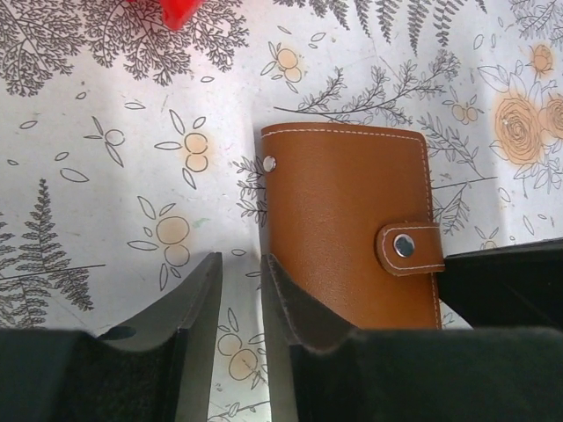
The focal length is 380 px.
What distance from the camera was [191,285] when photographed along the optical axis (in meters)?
0.106

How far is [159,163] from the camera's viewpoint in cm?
14.5

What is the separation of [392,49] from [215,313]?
0.526ft

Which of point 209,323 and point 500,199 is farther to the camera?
point 500,199

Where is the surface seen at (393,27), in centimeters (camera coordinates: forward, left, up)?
(20.5, -5.8, 9.6)

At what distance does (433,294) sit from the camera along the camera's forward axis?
0.173m

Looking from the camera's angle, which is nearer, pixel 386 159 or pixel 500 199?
pixel 386 159

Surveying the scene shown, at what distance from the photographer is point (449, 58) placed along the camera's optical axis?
8.65 inches

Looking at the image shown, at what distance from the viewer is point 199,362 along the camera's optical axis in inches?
4.03

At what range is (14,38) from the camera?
5.01 inches

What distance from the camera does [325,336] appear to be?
0.240 ft

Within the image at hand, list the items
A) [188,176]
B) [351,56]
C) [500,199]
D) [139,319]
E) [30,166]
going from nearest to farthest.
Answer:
[139,319]
[30,166]
[188,176]
[351,56]
[500,199]

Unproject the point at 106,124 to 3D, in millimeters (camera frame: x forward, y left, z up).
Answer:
(138, 67, 33)

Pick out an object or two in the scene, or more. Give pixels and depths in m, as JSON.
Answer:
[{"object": "card holder", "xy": [347, 229], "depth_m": 0.156}]

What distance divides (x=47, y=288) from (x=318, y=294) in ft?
0.324

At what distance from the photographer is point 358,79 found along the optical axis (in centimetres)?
19.1

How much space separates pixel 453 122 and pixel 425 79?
28mm

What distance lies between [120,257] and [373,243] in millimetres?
100
